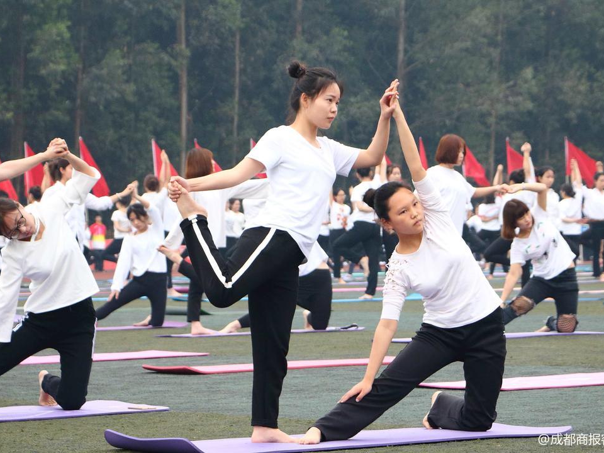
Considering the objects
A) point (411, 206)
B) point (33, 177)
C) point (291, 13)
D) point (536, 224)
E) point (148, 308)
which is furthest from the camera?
point (291, 13)

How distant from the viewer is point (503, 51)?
58.3 metres

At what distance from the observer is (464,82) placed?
54942 mm

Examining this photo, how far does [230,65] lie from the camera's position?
5186 cm

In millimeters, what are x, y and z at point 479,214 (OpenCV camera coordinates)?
(3562, -246, 24128)

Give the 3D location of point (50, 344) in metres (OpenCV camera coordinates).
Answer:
(-1.44, 0.67, 6.89)

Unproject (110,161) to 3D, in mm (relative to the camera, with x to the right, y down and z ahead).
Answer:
(-7371, -2505, 46371)

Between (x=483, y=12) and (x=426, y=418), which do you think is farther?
(x=483, y=12)

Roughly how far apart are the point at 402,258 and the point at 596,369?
317 centimetres

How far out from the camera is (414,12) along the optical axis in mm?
55638

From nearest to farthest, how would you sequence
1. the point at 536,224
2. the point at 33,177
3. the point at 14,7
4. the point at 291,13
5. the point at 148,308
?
1. the point at 536,224
2. the point at 148,308
3. the point at 33,177
4. the point at 14,7
5. the point at 291,13

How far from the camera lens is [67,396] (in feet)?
22.4

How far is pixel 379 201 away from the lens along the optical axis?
561 centimetres

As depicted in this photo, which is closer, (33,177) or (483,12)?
(33,177)

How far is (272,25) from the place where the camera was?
2072 inches

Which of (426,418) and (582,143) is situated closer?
(426,418)

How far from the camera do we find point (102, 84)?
4428 centimetres

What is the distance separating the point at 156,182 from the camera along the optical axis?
1677 cm

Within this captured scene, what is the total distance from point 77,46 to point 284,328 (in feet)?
138

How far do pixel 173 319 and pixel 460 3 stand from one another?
44.1 m

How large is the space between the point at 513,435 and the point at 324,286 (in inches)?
236

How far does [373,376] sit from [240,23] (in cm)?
4567

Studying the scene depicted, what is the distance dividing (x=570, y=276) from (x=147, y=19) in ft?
130
